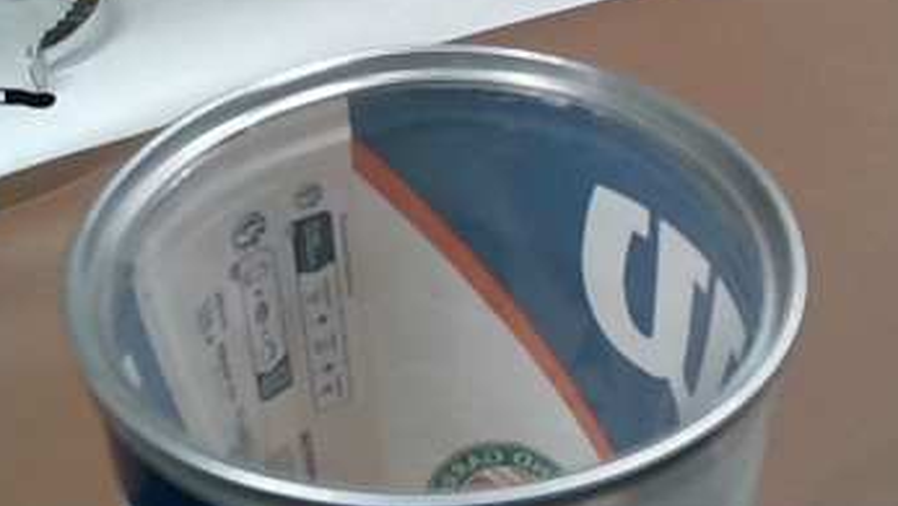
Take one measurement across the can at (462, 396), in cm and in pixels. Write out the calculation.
Actual span ≈ 6.5 cm
Edges: (96, 402), (768, 391)
Span in pixels = √((768 - 96)² + (402 - 391)²) = 672 px
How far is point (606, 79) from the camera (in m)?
0.144
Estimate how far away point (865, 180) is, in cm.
46.0
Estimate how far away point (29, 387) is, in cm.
32.1
